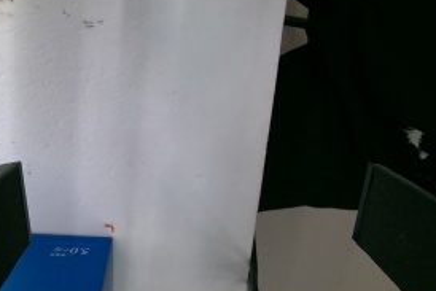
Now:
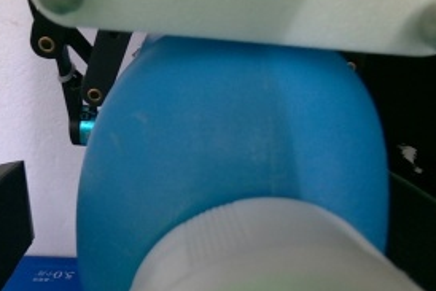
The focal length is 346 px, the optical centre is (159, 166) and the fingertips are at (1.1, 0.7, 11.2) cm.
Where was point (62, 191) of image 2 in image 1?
[79, 170]
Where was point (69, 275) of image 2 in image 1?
[85, 251]
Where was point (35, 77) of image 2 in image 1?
[55, 59]
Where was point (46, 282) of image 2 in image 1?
[64, 257]
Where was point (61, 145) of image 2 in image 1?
[78, 125]
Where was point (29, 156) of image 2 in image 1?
[47, 136]
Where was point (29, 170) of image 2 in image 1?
[47, 150]
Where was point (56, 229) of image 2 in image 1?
[71, 209]
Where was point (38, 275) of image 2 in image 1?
[55, 251]
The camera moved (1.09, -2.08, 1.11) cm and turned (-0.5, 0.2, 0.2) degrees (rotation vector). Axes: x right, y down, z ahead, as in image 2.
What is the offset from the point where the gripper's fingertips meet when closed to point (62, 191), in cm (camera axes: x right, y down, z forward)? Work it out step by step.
Same point in image 1: (79, 170)
Lens distortion: small
Without the rotation = (79, 170) rotated by (0.5, -0.2, -0.2) degrees = (78, 167)
Disparity in y = 167 - 191 = -24 px
Pixels from centre = 167 - 166 = 1 px
Depth = (focal length × move down - pixels from centre × move ahead) / disparity = (346 × (-2.08) - 1 × 1.11) / (-24) = (-719.68 - 1.11) / (-24) = -720.79 / (-24) = 30.0 cm
Right of the camera = (x - centre x) × depth / focal length = (62 - 159) × 30.0 / 346 = -8.4 cm
Down from the camera = (y - centre y) × depth / focal length = (191 - 166) × 30.0 / 346 = 2.2 cm
Offset = (right, down, depth) - fingertips = (-8.4, 2.2, 30.0) - (1.1, 0.7, 11.2) = (-9.5, 1.5, 18.8) cm
Between the fingers? no
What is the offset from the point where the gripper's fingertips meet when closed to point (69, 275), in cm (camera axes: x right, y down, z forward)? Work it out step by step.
Same point in image 1: (85, 251)
Lens distortion: small
Without the rotation = (85, 251) rotated by (0.5, -0.2, -0.2) degrees = (84, 248)
Disparity in y = 248 - 275 = -27 px
Pixels from centre = 248 - 166 = 82 px
Depth = (focal length × move down - pixels from centre × move ahead) / disparity = (346 × (-2.08) - 82 × 1.11) / (-27) = (-719.68 - 91.02) / (-27) = -810.7 / (-27) = 30.0 cm
Right of the camera = (x - centre x) × depth / focal length = (69 - 159) × 30.0 / 346 = -7.8 cm
Down from the camera = (y - centre y) × depth / focal length = (275 - 166) × 30.0 / 346 = 9.5 cm
Offset = (right, down, depth) - fingertips = (-7.8, 9.5, 30.0) - (1.1, 0.7, 11.2) = (-8.9, 8.8, 18.8) cm
Between the fingers? no
